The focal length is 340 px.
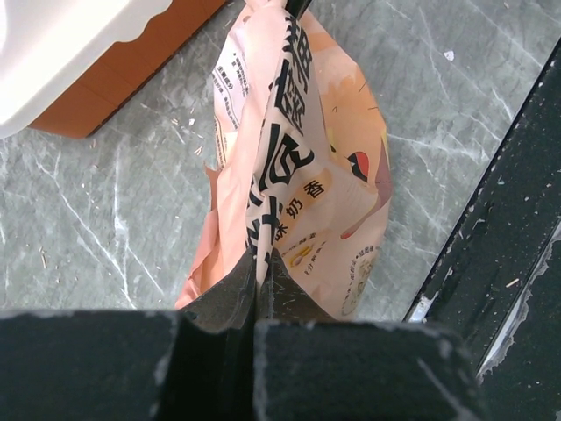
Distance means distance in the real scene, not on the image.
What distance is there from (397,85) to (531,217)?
155 mm

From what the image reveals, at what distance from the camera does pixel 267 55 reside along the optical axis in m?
0.151

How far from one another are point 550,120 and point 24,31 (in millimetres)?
397

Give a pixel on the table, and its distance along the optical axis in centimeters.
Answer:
(188, 132), 33.3 centimeters

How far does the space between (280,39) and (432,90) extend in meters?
0.208

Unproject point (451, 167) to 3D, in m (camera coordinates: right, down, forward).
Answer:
(0.145, -0.038, 0.286)

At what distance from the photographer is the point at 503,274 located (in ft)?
0.870

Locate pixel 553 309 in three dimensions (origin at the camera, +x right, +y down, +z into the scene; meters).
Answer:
(0.204, 0.072, 0.253)

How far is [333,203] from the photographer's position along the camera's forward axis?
0.158 meters

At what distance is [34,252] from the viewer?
1.118ft

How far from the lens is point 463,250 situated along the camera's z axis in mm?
274

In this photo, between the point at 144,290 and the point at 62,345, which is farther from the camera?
the point at 144,290

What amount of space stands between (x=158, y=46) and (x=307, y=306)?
1.038 feet

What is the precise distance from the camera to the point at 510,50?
11.56 inches

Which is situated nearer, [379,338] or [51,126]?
[379,338]

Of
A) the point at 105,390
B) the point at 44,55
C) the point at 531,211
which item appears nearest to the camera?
the point at 105,390

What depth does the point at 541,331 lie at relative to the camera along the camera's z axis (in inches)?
9.91

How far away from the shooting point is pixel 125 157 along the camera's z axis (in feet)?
1.117
